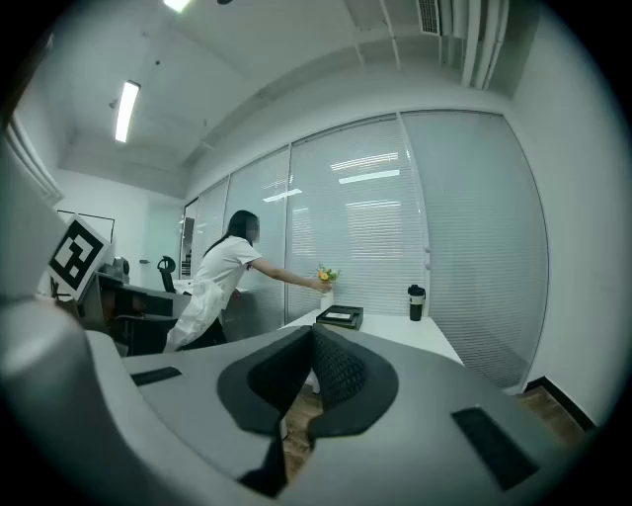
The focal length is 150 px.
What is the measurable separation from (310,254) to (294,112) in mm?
1864

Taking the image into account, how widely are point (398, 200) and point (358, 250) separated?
1.515ft

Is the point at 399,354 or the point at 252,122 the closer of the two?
the point at 399,354

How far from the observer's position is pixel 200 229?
2.199 metres

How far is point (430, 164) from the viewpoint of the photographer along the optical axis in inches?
33.60

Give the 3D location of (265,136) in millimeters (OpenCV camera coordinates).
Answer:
(-701, -1538, 1689)

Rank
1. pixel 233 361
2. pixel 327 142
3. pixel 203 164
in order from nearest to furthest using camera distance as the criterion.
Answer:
pixel 233 361 → pixel 327 142 → pixel 203 164

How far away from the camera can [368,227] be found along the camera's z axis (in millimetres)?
1031

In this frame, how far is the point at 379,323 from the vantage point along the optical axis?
0.786m

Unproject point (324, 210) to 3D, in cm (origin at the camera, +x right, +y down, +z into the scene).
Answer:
(6.4, -32.7, 120.0)

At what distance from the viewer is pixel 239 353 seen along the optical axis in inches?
2.44

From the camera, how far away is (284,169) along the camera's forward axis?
4.730ft

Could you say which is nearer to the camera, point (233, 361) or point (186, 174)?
point (233, 361)

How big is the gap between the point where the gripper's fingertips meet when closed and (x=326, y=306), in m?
0.920

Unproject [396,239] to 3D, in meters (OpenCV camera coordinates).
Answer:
(0.543, -0.069, 0.941)

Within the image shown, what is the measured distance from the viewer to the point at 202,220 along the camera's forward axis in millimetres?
2194

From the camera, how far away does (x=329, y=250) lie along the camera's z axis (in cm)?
114.7

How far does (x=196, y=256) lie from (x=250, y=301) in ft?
5.343

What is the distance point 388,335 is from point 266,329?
1.210 m

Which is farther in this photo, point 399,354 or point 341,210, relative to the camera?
point 341,210

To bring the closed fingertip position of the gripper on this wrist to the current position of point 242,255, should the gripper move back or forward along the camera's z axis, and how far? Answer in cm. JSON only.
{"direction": "forward", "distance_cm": 77.2}

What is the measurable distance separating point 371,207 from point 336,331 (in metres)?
1.084

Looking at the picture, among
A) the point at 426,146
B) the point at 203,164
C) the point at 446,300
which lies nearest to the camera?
the point at 446,300

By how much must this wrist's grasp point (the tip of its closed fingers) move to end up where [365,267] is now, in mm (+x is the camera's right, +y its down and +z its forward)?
(353, 71, 909)

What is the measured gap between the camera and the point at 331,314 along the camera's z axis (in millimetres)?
756

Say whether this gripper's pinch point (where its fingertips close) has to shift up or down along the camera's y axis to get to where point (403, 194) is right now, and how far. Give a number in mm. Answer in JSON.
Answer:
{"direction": "up", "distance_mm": 449}

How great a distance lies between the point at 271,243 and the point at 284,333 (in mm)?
1393
